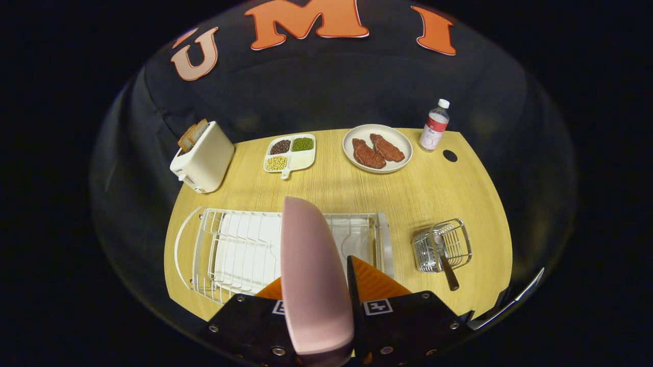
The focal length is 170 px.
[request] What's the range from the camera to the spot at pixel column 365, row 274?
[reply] ~10.6 cm
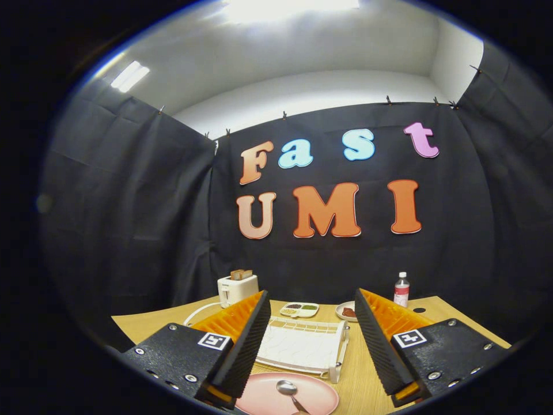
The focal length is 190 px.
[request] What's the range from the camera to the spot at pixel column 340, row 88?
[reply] ~126.4 cm
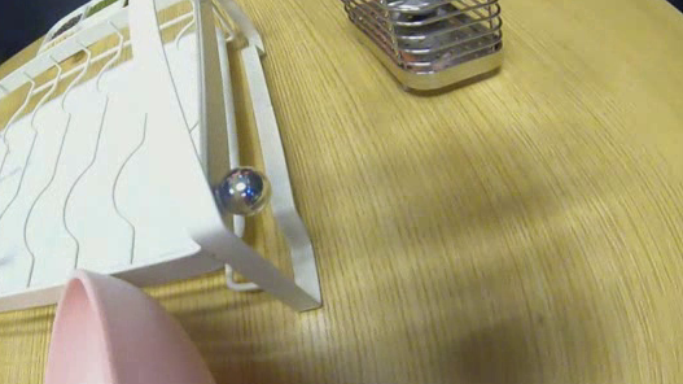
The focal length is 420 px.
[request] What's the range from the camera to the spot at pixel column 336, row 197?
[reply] ~21.6 cm
